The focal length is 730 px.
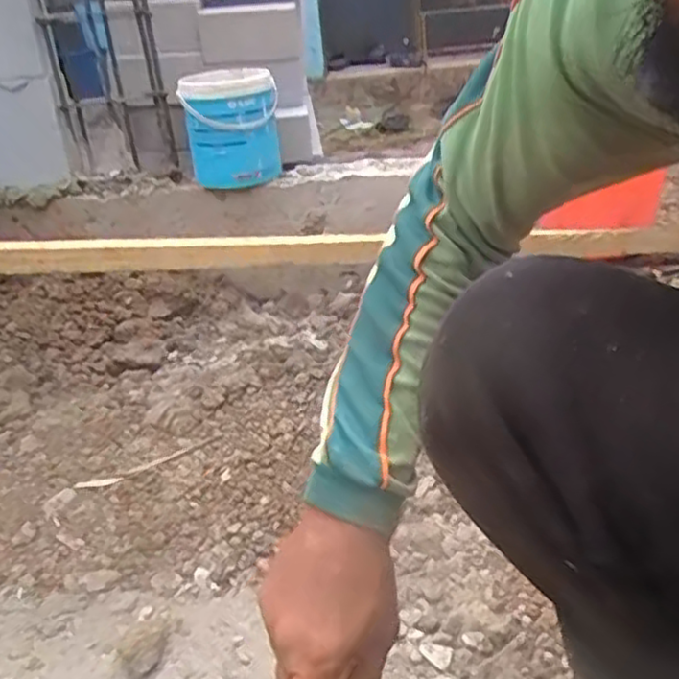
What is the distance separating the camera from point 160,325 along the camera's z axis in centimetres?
128.9

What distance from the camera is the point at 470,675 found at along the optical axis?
657mm

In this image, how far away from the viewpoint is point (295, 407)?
1001 millimetres

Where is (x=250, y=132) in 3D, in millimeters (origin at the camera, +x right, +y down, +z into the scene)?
(-168, -392, 1380)

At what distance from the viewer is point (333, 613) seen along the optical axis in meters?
0.45

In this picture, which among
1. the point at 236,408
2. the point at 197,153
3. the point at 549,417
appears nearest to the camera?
the point at 549,417

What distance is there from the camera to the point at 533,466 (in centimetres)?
30.8

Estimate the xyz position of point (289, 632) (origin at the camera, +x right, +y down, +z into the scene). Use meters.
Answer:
(-0.032, 0.184, 0.455)

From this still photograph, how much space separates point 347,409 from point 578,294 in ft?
0.70

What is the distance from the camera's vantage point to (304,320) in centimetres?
136.8

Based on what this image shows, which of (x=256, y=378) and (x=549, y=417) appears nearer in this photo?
(x=549, y=417)

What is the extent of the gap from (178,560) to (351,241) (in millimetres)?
486

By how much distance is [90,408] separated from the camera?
41.38 inches

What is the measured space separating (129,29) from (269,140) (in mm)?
399

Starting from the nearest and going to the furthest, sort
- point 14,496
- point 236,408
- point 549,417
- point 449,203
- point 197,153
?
point 549,417 < point 449,203 < point 14,496 < point 236,408 < point 197,153

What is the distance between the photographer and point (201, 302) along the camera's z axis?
1377 millimetres

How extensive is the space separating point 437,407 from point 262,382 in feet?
2.33

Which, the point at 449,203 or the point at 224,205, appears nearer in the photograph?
the point at 449,203

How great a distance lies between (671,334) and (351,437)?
0.23 metres

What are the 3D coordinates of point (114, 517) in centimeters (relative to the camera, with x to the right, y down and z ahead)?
(-26.9, 21.3, 87.0)

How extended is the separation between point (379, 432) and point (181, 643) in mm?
383

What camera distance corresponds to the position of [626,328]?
31.7 cm
